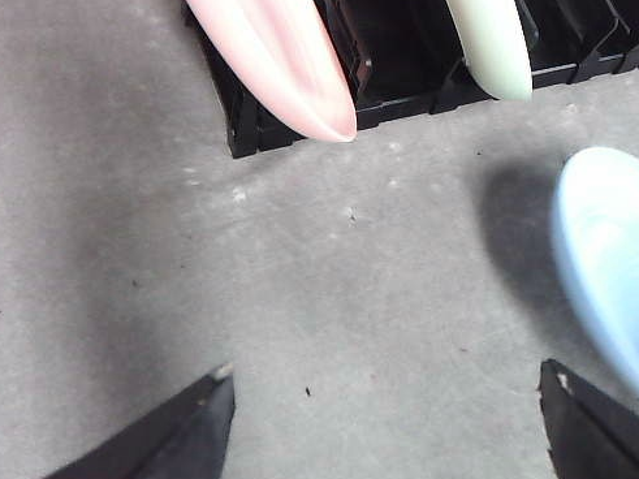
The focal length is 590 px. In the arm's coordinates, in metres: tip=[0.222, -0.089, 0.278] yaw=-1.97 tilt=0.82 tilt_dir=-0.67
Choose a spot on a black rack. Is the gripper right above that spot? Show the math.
Black rack: pixel (591, 7)
Spot straight below the gripper: (274, 462)
Gap right in the image ≈ 0.222 m
Gap up in the image ≈ 0.343 m
Image right, in the arm's axes = (cos(yaw), sin(yaw)) = (cos(-1.97), sin(-1.97)) = (-0.389, -0.921)
Image up, in the arm's axes = (-sin(yaw), cos(yaw)) = (0.921, -0.389)
Move = gap right × image right + gap up × image up = 0.222 × (-0.389, -0.921) + 0.343 × (0.921, -0.389) = (0.230, -0.338) m
Target = tip + move = (0.222, -0.089) + (0.230, -0.338) = (0.452, -0.427) m
Distance to move = √(0.230² + (-0.338)²) = 0.409 m
Lined up (within 0.02 m)? 0.409 ≥ 0.02, so no
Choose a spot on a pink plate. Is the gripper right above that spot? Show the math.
Pink plate: pixel (272, 7)
Spot straight below the gripper: (274, 462)
Gap right in the image ≈ -0.028 m
Gap up in the image ≈ 0.257 m
Image right, in the arm's axes = (cos(yaw), sin(yaw)) = (cos(-1.97), sin(-1.97)) = (-0.389, -0.921)
Image up, in the arm's axes = (-sin(yaw), cos(yaw)) = (0.921, -0.389)
Move = gap right × image right + gap up × image up = -0.028 × (-0.389, -0.921) + 0.257 × (0.921, -0.389) = (0.248, -0.074) m
Target = tip + move = (0.222, -0.089) + (0.248, -0.074) = (0.470, -0.163) m
Distance to move = √(0.248² + (-0.074)²) = 0.259 m
Lined up (within 0.02 m)? 0.259 ≥ 0.02, so no
